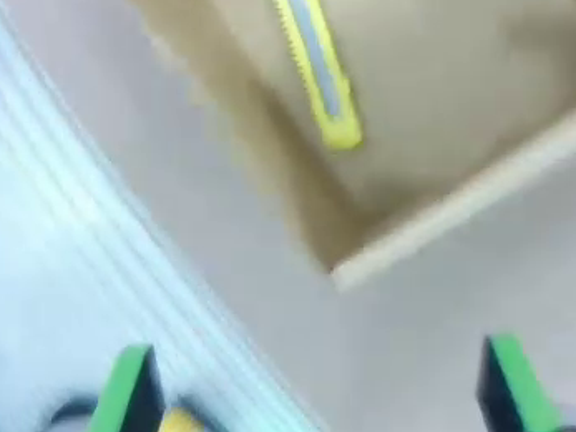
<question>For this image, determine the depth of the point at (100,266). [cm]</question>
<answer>61.6 centimeters.</answer>
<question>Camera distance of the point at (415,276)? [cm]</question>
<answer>37.1 centimeters.</answer>
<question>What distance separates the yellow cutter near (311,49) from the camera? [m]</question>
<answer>0.338 meters.</answer>
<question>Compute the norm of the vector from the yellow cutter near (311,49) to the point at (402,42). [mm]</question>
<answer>53 millimeters.</answer>
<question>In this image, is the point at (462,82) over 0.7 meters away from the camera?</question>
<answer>No.</answer>
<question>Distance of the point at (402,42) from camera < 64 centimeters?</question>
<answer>Yes.</answer>
